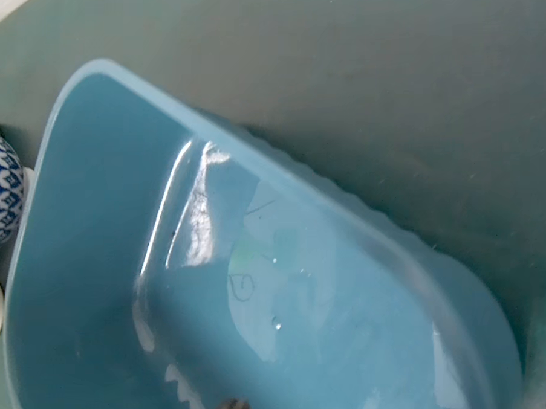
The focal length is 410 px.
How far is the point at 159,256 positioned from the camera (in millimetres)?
269

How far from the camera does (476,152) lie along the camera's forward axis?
142 mm

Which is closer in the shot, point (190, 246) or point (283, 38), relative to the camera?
point (283, 38)

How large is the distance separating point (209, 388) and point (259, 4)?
196mm

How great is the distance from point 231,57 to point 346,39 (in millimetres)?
85

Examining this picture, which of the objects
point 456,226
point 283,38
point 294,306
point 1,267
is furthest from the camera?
point 1,267

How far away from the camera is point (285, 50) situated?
22.1 cm

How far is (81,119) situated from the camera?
0.737 feet

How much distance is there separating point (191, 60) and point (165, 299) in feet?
0.46

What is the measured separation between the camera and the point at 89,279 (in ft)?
0.86

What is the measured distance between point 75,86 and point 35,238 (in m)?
0.08

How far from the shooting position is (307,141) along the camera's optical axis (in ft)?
0.67

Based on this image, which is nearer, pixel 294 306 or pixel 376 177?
pixel 376 177

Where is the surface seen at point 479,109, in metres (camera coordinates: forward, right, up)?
(0.142, 0.079, 0.034)

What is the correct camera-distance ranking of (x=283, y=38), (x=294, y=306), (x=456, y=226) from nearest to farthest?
1. (x=456, y=226)
2. (x=294, y=306)
3. (x=283, y=38)

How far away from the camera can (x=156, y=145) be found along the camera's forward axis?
24.7cm

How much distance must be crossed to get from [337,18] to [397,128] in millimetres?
65

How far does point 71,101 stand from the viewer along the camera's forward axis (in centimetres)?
21.7

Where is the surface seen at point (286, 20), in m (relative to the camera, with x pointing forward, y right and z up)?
(0.222, 0.009, 0.092)

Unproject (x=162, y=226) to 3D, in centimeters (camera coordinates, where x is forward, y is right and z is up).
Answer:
(26.6, -6.0, -1.2)

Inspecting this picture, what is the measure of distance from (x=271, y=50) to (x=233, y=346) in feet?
0.48

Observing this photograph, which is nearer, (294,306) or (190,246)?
(294,306)

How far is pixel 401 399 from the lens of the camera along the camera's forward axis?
0.15 m
